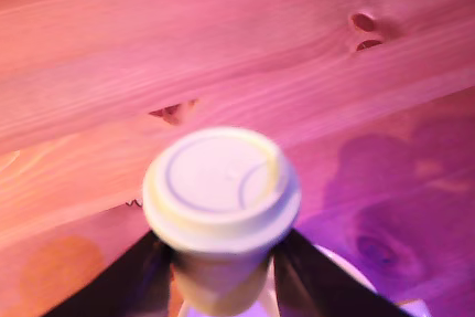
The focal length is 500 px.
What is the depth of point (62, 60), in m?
0.29
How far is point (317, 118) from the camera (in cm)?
29.5
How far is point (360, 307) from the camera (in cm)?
8.6
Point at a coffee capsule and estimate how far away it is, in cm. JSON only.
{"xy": [222, 210], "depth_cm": 9.7}
